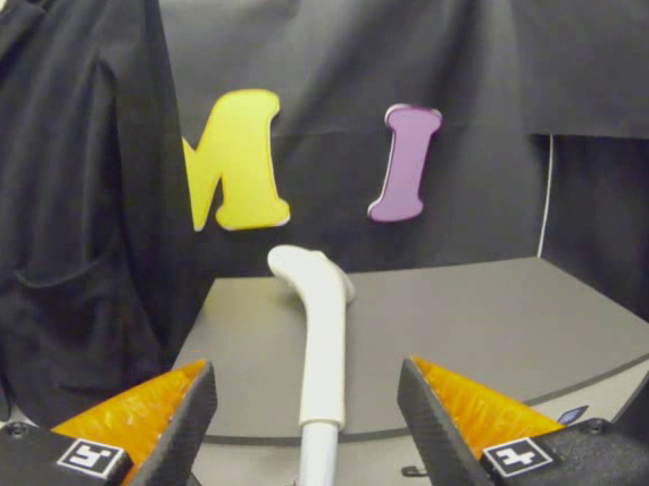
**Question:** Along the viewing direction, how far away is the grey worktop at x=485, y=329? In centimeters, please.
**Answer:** ~35.9 centimeters

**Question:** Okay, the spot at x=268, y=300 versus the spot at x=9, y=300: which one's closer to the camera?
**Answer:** the spot at x=9, y=300

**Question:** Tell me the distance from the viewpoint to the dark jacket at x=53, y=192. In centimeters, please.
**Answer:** ~24.2 centimeters

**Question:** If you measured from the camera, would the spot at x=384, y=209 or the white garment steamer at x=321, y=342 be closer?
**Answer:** the white garment steamer at x=321, y=342

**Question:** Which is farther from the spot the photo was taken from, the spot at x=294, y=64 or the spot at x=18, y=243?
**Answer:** the spot at x=294, y=64

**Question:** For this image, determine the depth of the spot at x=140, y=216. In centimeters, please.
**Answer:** ~30.3 centimeters

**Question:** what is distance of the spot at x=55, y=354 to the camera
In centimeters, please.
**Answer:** ~26.8 centimeters

